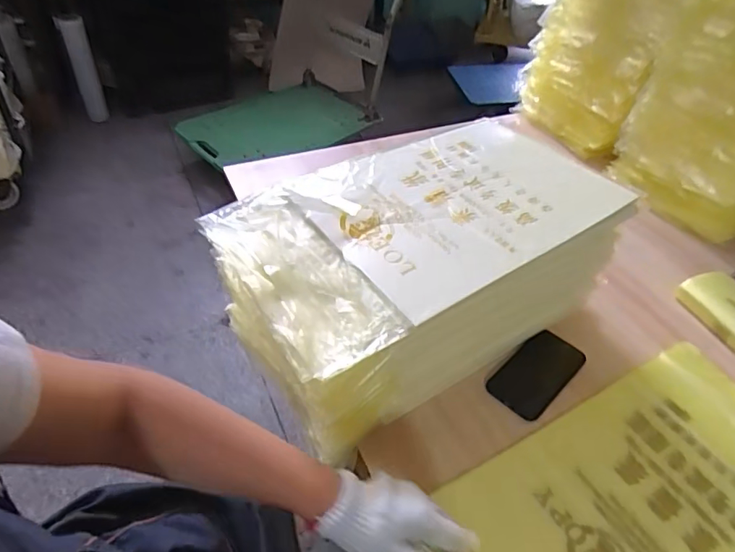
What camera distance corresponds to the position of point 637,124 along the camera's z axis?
109.7 centimetres

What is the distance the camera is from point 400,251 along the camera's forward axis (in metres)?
0.595

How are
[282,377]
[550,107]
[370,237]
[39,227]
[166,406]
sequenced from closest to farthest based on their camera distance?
[166,406], [370,237], [282,377], [550,107], [39,227]

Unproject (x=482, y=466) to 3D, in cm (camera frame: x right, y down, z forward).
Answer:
(14.0, 23.3, 64.7)

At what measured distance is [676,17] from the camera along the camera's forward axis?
3.213ft

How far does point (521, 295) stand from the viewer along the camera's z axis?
65.6 cm

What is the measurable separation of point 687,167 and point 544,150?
457 mm

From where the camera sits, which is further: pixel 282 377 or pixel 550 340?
pixel 550 340

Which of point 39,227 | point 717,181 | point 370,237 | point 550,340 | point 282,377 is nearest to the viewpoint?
point 370,237

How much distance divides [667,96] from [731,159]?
175 millimetres

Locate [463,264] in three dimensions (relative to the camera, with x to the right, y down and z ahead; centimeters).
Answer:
(10.6, -1.3, 58.3)

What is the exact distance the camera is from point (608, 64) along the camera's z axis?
3.672 feet

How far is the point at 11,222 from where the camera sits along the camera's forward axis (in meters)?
2.338

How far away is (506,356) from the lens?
755 millimetres

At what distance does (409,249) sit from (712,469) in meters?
0.479

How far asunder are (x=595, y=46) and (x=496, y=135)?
502 millimetres

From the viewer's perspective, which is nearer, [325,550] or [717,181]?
[325,550]

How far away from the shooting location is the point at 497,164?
0.732 m

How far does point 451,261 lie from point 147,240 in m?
1.995

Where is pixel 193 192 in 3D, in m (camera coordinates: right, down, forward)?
(-0.873, -0.419, 2.613)

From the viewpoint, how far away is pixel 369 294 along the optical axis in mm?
545

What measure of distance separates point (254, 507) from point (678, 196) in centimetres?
97.0

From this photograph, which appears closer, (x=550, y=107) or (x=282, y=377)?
(x=282, y=377)
